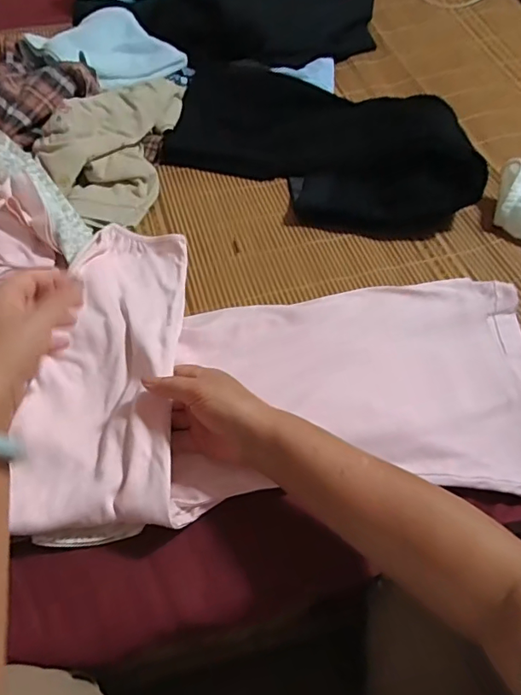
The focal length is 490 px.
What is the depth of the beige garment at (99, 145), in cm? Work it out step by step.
Opposite edges: (43, 127), (174, 127)
Actual size ≈ 19.0 cm
Apparent size = 174 − 43 = 131 px
Distance from the camera = focal length × actual size / apparent size = 490 × 19.0 / 131 = 71.1 cm
